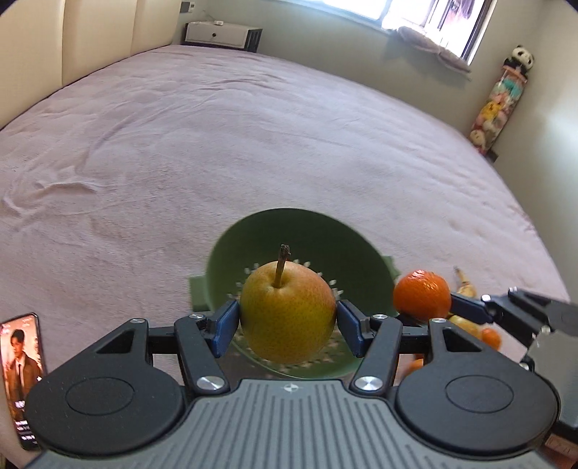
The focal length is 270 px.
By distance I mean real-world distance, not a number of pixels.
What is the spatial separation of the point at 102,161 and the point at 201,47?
1.278 meters

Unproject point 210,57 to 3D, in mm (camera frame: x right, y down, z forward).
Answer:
(-393, -904, 1058)

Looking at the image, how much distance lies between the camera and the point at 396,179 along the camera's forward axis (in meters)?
0.623

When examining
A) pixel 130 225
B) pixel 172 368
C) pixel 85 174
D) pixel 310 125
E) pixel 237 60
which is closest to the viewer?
pixel 172 368

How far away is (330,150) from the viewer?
63.1cm

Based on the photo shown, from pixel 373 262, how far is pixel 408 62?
2.280 metres

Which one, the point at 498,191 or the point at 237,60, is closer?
the point at 498,191

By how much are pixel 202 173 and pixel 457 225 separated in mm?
578

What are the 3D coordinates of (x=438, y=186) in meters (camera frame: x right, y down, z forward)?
(0.421, -0.159, 0.679)

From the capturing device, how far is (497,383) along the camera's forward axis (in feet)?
0.160

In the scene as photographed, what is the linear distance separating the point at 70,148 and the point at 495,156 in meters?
2.873

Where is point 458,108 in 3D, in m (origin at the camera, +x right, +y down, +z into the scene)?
(1.548, -1.237, 1.921)

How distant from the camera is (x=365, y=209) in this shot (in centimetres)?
50.2

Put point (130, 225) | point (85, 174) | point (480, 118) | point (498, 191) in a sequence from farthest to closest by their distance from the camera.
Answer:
point (480, 118) > point (498, 191) > point (85, 174) > point (130, 225)

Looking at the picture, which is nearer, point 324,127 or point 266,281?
point 266,281

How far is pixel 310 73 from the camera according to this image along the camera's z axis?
121.6cm

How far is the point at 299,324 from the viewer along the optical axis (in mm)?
128

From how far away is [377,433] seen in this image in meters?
0.044

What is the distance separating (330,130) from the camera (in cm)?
71.7

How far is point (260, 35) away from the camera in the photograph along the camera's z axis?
1.707 m

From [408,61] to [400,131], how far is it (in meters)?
1.473

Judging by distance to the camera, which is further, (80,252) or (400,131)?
(400,131)

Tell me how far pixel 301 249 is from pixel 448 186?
2.010 feet
